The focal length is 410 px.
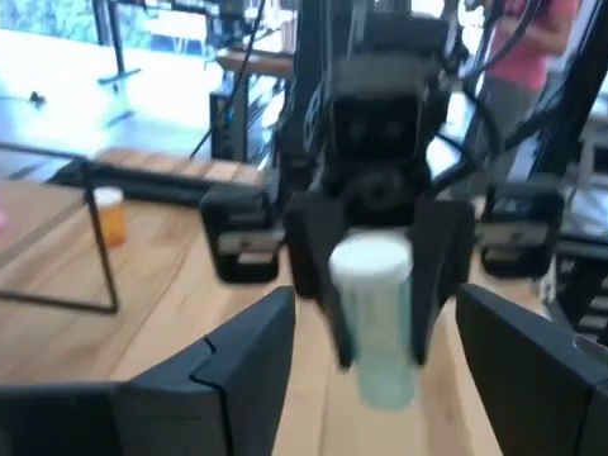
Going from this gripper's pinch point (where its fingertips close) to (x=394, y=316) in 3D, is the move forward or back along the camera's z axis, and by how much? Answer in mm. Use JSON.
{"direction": "forward", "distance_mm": 27}

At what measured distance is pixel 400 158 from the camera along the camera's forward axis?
0.21 m

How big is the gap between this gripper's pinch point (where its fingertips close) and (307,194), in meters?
0.12

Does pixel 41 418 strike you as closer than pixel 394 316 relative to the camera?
Yes

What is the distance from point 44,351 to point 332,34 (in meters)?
0.40

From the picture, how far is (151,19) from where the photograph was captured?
3984 mm

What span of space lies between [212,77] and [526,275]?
4.36 m

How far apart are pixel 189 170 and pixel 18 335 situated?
41.4cm

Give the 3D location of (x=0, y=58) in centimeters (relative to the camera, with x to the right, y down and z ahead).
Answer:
(-273.8, -153.3, 394.0)

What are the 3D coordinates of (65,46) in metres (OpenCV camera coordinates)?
(-2.357, -1.803, 4.257)

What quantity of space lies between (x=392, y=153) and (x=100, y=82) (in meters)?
4.34

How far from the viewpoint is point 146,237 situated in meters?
0.59

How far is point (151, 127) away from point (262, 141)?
3.626 ft

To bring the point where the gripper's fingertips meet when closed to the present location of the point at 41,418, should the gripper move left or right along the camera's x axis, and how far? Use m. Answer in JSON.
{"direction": "left", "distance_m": 0.042}

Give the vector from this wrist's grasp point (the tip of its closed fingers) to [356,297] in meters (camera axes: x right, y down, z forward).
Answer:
(-0.002, 0.002, 0.025)

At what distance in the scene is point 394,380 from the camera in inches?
5.77

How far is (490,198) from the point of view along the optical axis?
20.5 centimetres

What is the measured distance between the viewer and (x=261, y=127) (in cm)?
250.9

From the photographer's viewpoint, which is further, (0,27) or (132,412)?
(0,27)

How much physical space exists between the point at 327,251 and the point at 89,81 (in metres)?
4.34

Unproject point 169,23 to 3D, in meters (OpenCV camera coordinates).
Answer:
(-1.262, -1.928, 3.974)

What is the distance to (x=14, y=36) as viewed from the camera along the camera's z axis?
14.122 feet

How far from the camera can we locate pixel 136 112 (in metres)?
3.41

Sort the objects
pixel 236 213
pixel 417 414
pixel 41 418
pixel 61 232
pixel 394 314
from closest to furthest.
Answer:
pixel 41 418, pixel 394 314, pixel 236 213, pixel 417 414, pixel 61 232

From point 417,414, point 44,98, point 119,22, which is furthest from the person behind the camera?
point 119,22

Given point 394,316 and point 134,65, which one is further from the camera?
point 134,65

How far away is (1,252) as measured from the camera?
301 mm
